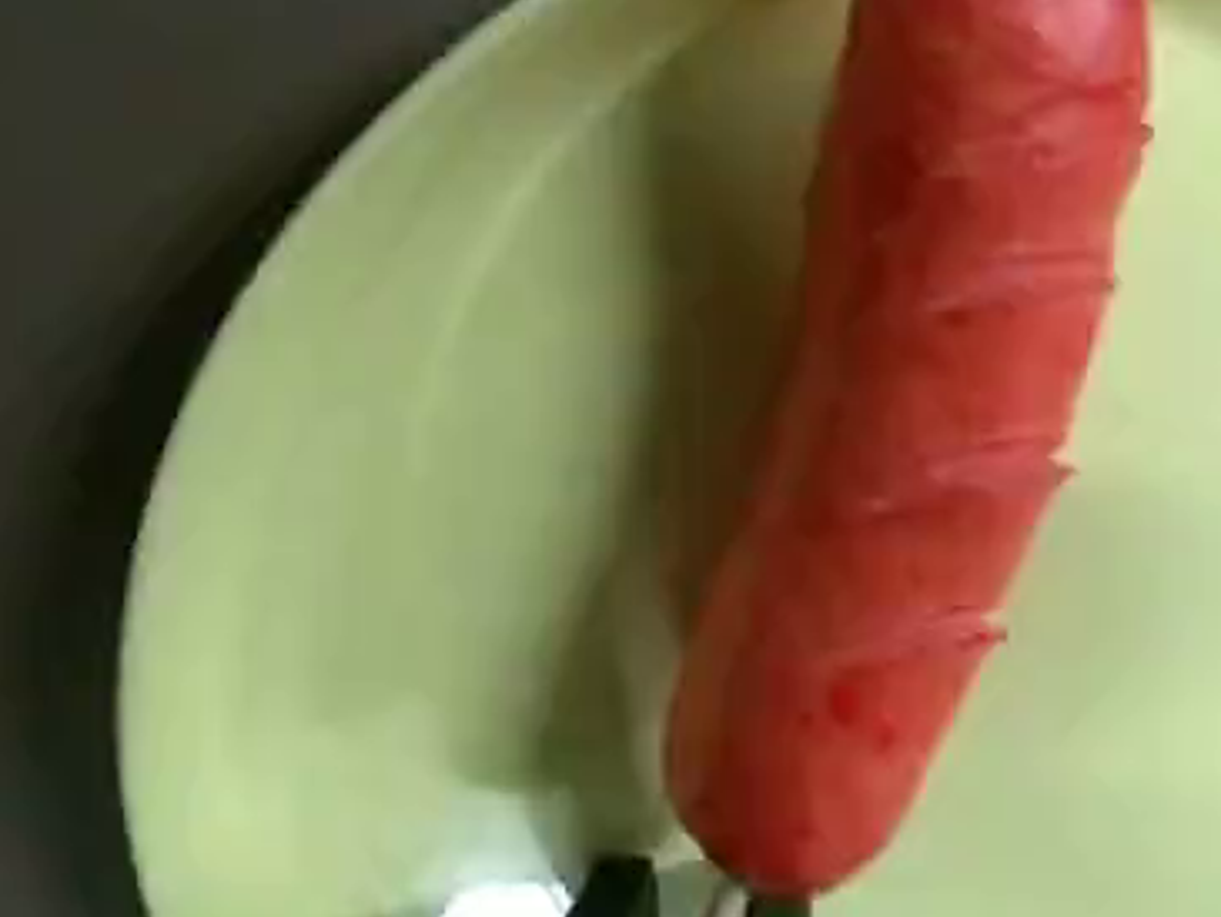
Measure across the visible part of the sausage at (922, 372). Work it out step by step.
Actual size ≈ 2.4 cm
Endpoints: (793, 339), (1071, 411)
Apparent size = sqrt((1071 - 793)^2 + (411 - 339)^2) = 287 px
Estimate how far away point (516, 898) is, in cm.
14.9
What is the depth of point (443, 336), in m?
0.13
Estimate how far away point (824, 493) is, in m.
0.11
